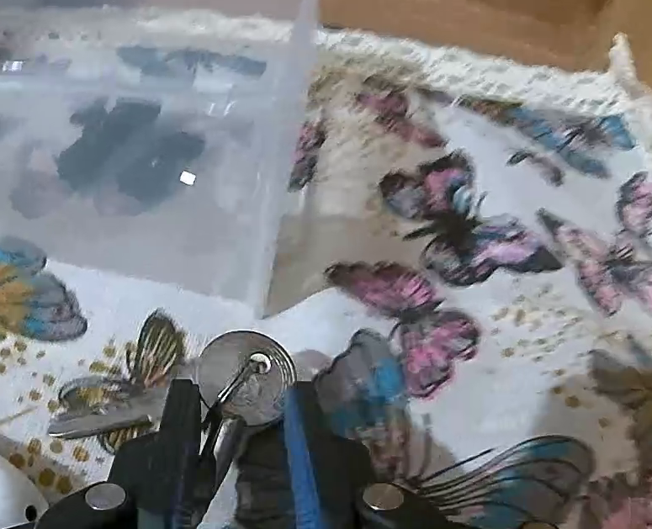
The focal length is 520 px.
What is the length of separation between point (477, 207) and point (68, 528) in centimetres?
20.1

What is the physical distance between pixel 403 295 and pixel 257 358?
66 millimetres

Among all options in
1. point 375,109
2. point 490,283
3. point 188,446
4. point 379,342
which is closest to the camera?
point 188,446

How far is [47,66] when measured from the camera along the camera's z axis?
0.265 m

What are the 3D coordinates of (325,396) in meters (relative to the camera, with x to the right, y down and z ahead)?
(0.000, 0.038, 0.146)

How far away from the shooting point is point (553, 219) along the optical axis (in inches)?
8.87

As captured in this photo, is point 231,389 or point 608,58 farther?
point 608,58

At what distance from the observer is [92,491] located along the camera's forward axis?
72mm

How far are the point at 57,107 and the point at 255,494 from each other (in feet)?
0.369

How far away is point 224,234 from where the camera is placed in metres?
0.144

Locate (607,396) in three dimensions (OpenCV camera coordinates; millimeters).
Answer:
(88, 39, 139)

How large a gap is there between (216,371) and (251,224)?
0.133 feet

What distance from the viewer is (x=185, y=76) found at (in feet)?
0.884

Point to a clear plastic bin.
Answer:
(50, 128)

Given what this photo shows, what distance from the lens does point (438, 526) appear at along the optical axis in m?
0.075

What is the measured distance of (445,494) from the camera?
0.424 feet

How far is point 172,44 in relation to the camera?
289mm

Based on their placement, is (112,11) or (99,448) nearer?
(99,448)
